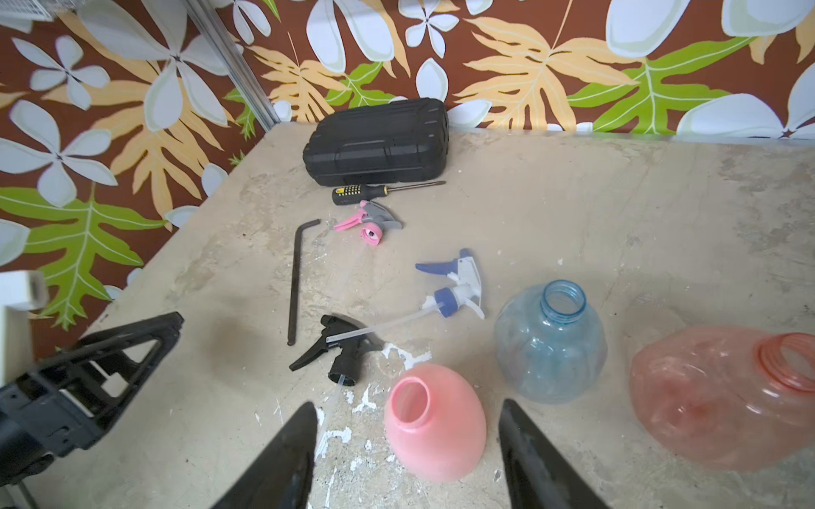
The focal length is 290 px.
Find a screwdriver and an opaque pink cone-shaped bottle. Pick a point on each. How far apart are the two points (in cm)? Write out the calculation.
Screwdriver: at (349, 195), depth ≈ 47.9 cm
Opaque pink cone-shaped bottle: at (434, 412), depth ≈ 17.3 cm
Gap across the image ≈ 21.3 cm
Depth gap = 47.9 − 17.3 = 30.6 cm
Total distance = √(gap across the image² + depth gap²) = √(21.3² + 30.6²) = 37.3 cm
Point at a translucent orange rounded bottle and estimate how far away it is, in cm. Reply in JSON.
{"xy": [720, 384], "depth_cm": 18.5}
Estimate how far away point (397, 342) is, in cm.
34.5
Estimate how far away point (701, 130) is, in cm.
41.8
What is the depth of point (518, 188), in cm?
42.6
